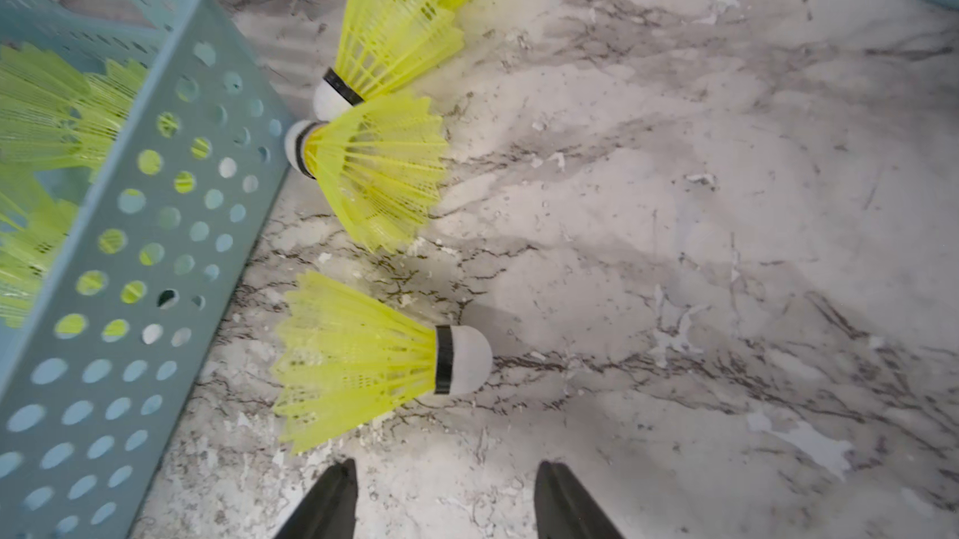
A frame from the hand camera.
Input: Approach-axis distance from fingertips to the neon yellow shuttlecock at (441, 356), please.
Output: 1.9 in
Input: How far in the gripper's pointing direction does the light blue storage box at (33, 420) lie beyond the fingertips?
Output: 1.0 in
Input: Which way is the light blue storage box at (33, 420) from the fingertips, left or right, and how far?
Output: Left: 5.1 in
